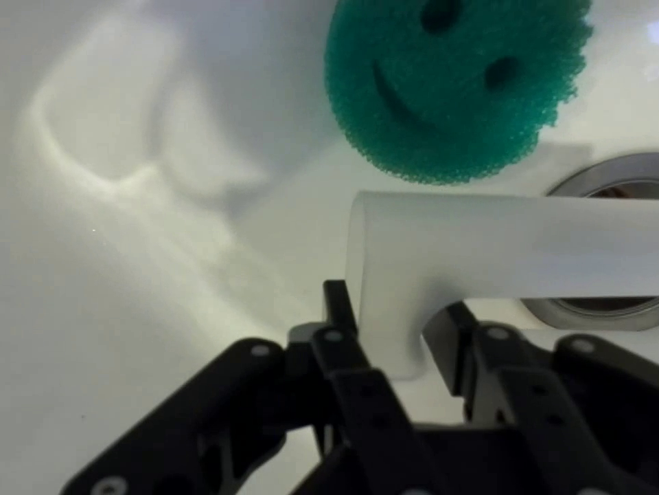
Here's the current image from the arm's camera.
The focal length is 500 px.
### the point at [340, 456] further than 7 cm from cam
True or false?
true

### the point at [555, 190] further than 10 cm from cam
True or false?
true

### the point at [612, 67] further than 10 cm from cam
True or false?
true

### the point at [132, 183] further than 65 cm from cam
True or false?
false

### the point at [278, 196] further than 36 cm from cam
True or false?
false

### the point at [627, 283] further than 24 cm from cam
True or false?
false

